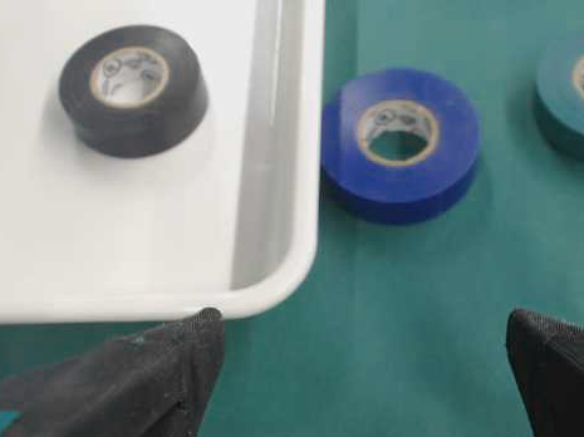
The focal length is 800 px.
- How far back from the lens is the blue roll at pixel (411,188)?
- That's 34.3 cm.
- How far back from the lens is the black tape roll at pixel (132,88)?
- That's 39.3 cm.
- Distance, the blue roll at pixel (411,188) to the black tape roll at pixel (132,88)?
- It's about 15.3 cm.
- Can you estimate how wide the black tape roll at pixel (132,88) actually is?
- My estimate is 6.4 cm.
